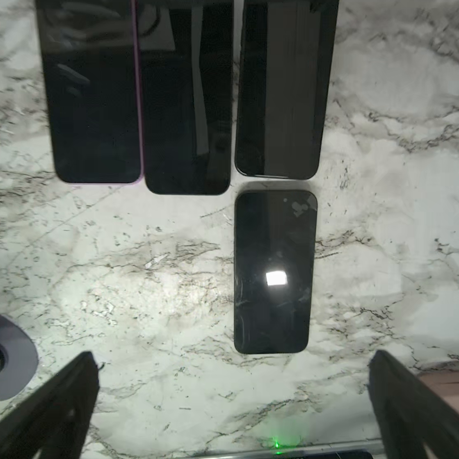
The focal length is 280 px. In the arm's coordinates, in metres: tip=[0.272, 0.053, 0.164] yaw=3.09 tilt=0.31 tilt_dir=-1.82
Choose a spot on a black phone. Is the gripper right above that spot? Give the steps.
Black phone: pixel (291, 5)
Where the gripper would land: (218, 241)
Error right in the picture ≈ 0.056 m
Error up in the picture ≈ 0.173 m
Picture right, in the arm's axes = (cos(yaw), sin(yaw)) = (cos(3.09), sin(3.09)) = (-0.999, 0.052)
Picture up, in the arm's axes = (-sin(yaw), cos(yaw)) = (-0.052, -0.999)
Move = error right × picture right + error up × picture up = 0.056 × (-0.999, 0.052) + 0.173 × (-0.052, -0.999) = (-0.065, -0.170) m
Goal = tip + move = (0.272, 0.053) + (-0.065, -0.170) = (0.207, -0.117) m
Distance to move = √((-0.065)² + (-0.170)²) = 0.182 m
Lined up (within 0.02 m)? 0.182 ≥ 0.02, so no
